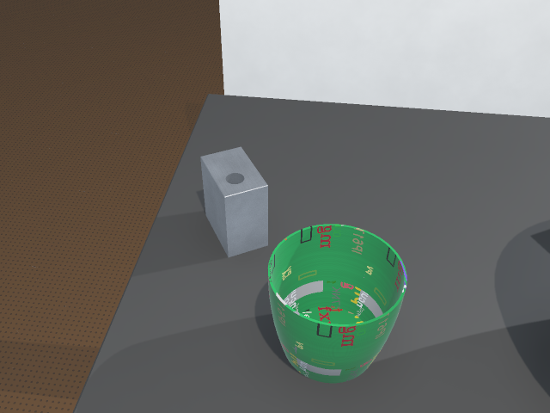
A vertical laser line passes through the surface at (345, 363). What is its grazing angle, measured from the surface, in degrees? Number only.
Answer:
9
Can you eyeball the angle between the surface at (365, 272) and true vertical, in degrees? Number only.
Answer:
8
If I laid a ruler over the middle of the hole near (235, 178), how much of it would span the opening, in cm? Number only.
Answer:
1.6
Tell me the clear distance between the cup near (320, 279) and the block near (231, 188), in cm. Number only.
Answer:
6.9
